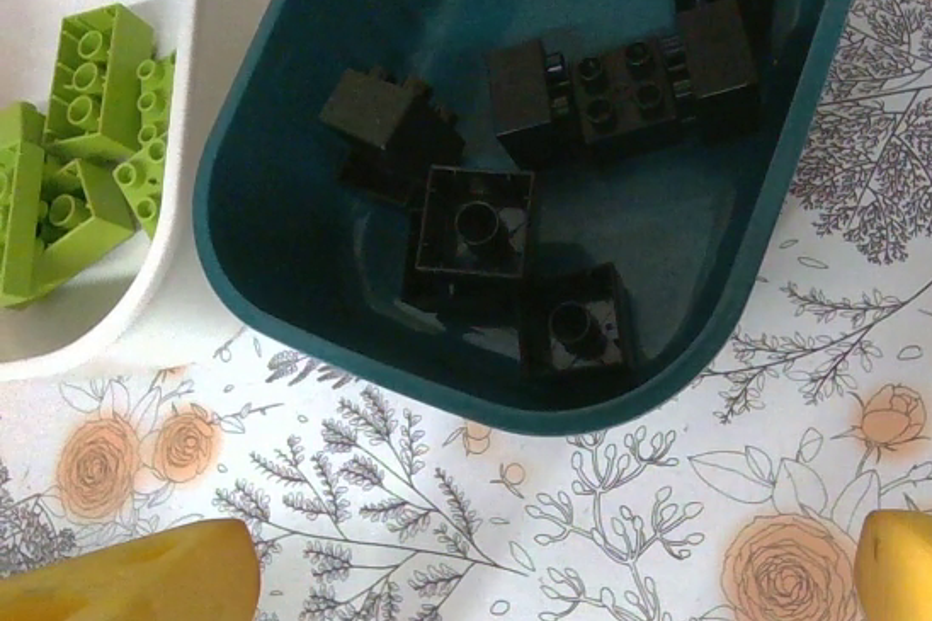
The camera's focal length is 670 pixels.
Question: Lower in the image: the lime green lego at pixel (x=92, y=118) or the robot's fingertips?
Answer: The robot's fingertips are lower in the image.

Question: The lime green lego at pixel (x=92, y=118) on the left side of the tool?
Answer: yes

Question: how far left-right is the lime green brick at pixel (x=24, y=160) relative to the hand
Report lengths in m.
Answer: That's 0.207 meters left.

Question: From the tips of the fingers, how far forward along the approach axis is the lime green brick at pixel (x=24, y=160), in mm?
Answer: About 190 millimeters, forward only.

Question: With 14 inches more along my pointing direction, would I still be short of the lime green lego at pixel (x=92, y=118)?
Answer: no

